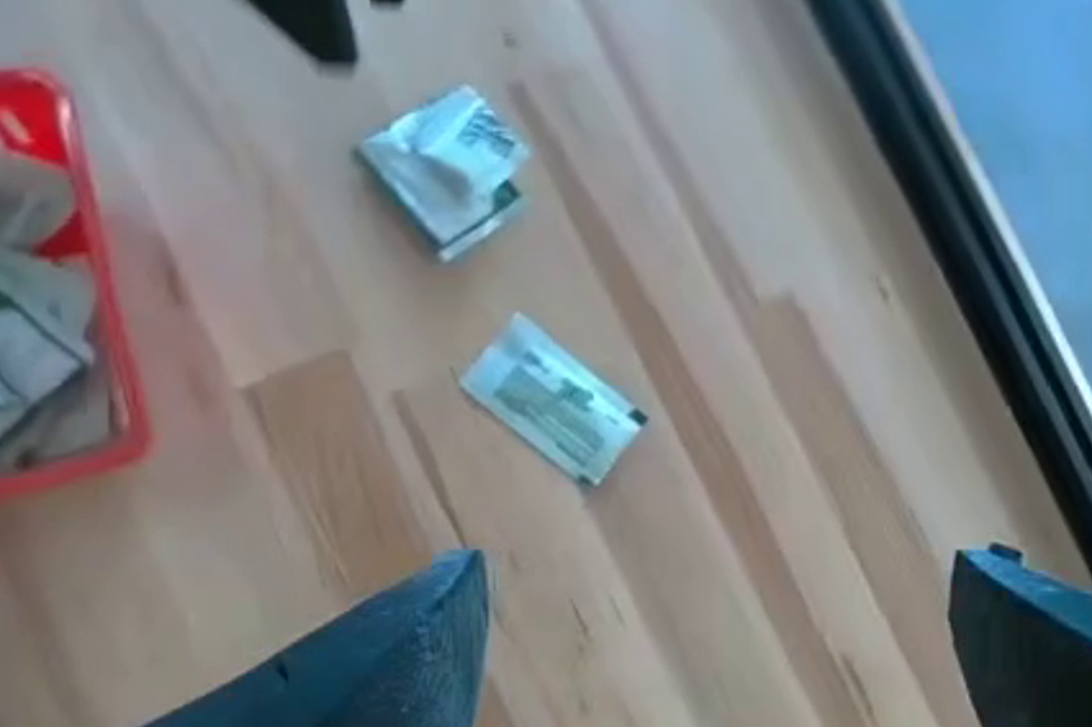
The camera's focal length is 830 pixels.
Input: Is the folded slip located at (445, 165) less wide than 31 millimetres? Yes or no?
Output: No.
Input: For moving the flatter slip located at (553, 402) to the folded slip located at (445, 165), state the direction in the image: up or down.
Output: up
